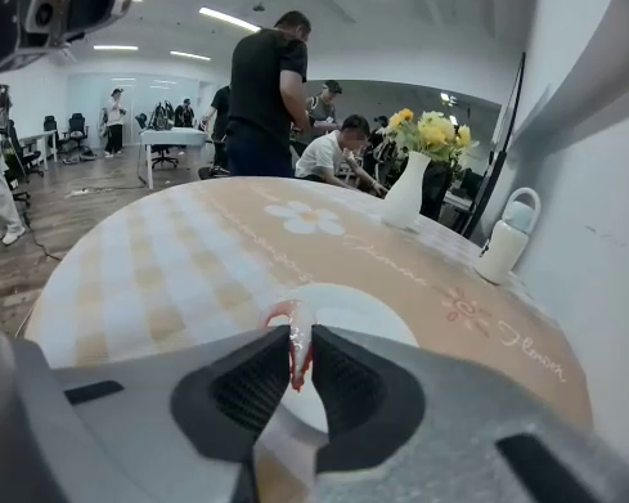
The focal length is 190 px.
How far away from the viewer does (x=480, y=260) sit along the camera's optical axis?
1.279 feet

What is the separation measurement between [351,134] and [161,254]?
1.66 meters

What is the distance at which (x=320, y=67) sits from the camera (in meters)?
2.94

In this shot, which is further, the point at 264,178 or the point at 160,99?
the point at 160,99

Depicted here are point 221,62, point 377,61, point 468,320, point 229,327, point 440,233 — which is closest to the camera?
point 229,327

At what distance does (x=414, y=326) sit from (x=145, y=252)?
0.36 metres

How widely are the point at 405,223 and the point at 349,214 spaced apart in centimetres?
15.8

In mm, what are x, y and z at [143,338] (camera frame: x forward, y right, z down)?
(125, -143, 78)

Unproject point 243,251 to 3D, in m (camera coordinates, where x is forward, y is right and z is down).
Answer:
(0.271, -0.102, 0.001)

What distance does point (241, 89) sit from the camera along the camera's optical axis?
0.69m

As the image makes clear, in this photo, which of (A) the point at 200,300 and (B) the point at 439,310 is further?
(B) the point at 439,310

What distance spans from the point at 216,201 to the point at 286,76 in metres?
0.68

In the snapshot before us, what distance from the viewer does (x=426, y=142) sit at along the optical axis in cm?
40.3

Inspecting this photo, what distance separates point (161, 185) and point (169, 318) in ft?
10.20

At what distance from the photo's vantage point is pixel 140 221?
0.26 metres

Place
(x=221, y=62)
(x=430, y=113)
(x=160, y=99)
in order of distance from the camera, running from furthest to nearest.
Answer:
(x=221, y=62), (x=160, y=99), (x=430, y=113)

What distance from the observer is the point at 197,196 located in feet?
1.31

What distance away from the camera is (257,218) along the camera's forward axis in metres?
0.37

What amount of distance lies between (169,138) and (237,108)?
190.5 cm

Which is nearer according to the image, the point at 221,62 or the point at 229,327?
the point at 229,327

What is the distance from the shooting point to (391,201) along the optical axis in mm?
499

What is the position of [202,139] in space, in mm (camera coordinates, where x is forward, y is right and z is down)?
(2054, -1457, -1449)

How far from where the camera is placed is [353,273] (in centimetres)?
28.9
